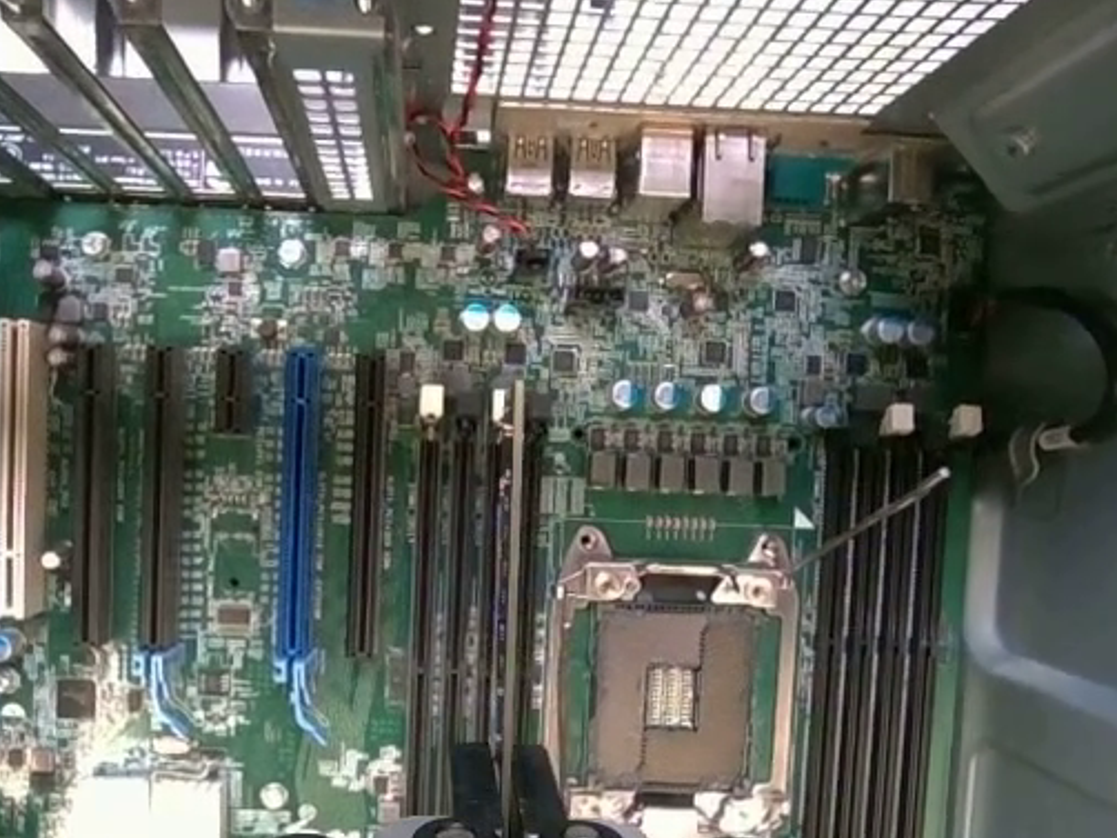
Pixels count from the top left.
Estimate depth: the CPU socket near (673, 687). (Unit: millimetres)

Close to 269 millimetres.

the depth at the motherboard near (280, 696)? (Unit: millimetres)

268 millimetres from the camera.

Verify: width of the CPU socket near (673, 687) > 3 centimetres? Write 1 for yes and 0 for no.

1

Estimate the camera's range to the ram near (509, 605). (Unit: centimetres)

The depth is 26 centimetres.

